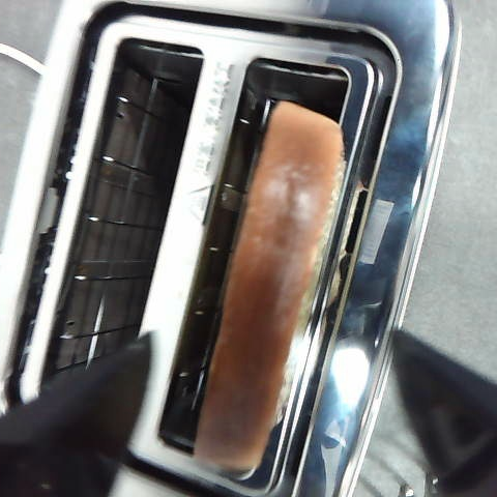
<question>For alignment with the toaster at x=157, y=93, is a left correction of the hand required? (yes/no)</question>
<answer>Yes</answer>
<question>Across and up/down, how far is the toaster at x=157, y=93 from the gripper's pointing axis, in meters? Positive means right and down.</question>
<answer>(-0.054, -0.062)</answer>
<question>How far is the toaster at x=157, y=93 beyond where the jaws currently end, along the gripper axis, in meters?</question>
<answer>0.122</answer>
